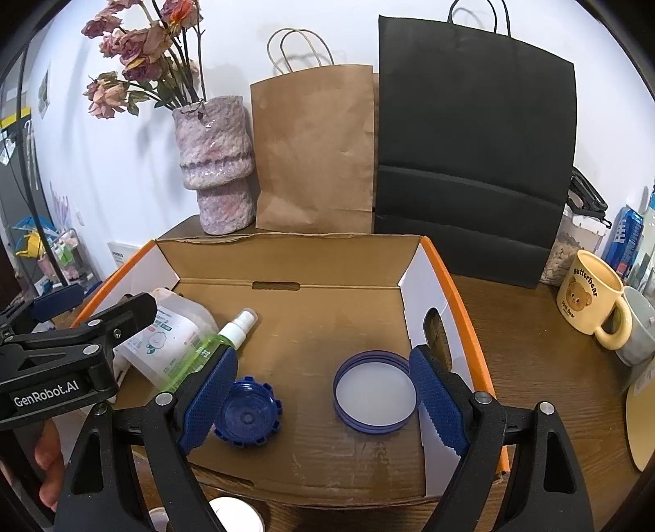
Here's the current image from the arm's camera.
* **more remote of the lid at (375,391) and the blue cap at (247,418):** the lid
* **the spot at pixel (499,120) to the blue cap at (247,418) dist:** 0.366 m
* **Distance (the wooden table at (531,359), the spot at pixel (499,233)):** 0.155 m
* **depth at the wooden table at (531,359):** 0.180 m
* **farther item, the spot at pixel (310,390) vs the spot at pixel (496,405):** the spot at pixel (310,390)
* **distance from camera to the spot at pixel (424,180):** 0.257 m
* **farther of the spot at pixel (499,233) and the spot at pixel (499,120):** the spot at pixel (499,233)
